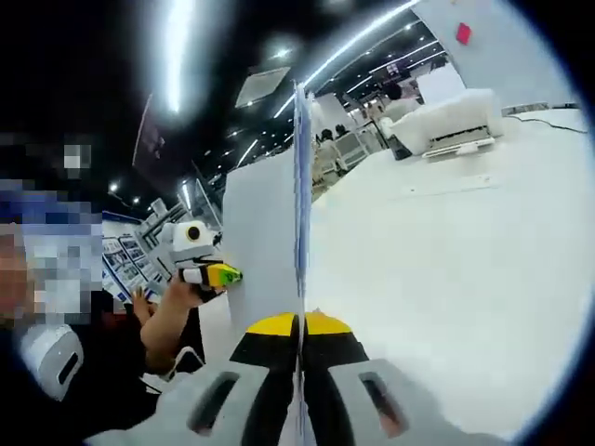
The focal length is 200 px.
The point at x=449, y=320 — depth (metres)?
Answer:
0.140
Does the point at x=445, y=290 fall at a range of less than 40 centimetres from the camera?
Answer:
yes
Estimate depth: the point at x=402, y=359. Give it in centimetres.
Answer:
14.2
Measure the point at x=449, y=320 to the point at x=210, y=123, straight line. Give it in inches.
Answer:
169.0
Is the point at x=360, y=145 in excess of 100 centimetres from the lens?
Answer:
yes
